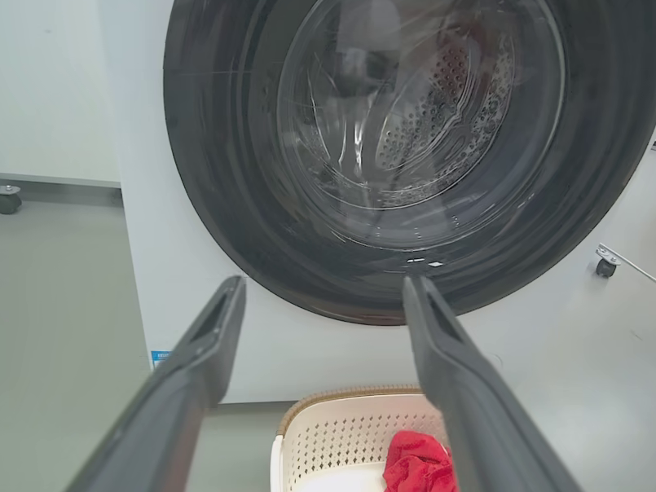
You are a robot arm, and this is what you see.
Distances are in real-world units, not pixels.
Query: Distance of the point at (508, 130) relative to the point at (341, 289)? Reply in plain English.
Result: My estimate is 26.2 cm.
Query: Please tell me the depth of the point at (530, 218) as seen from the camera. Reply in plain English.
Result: Depth: 47.5 cm.
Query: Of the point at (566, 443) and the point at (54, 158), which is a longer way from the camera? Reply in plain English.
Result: The point at (54, 158) is further away.
